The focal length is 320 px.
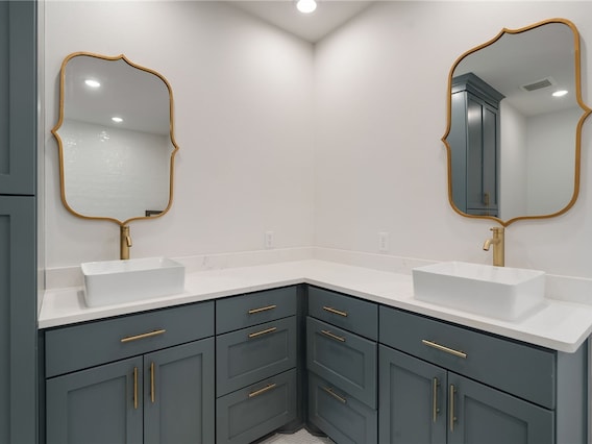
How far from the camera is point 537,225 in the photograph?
60.1 inches

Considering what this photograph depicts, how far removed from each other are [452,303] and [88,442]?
62.5 inches

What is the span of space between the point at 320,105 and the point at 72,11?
169 cm

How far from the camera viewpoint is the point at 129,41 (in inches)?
75.0

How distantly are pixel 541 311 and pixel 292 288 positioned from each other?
3.91ft

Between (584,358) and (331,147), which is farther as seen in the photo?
(331,147)

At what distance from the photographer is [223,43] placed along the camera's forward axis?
227 centimetres

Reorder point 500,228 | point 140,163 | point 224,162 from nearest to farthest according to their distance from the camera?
point 500,228
point 140,163
point 224,162

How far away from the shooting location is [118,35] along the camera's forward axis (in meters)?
1.86

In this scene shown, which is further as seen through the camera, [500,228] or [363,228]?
[363,228]

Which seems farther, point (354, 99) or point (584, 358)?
point (354, 99)

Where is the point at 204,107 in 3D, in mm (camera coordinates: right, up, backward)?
(-610, 766, -2180)

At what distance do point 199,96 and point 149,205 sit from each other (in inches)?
31.5

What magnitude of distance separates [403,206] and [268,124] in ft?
3.92

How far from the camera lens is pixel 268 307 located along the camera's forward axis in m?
1.80

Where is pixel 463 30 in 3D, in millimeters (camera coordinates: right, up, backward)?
(934, 1068, -1791)

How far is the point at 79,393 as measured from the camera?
1300 millimetres

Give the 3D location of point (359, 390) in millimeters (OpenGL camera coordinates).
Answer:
(319, -850, -1630)

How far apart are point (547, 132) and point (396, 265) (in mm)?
1065

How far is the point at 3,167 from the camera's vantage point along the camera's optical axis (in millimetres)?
1062

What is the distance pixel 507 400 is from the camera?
1.12 metres

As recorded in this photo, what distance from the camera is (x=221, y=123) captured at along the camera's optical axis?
7.40 feet

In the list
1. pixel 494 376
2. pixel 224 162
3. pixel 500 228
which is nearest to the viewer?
pixel 494 376
